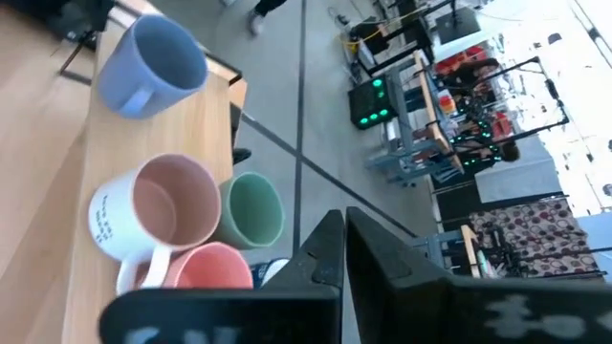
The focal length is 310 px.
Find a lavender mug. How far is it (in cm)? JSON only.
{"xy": [137, 76], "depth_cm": 31.0}
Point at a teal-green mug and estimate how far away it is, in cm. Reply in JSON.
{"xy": [255, 227], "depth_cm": 38.2}
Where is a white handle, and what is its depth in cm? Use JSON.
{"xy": [160, 259], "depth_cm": 26.2}
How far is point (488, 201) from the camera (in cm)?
432.6
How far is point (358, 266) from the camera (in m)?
0.082
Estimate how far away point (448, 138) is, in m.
3.054
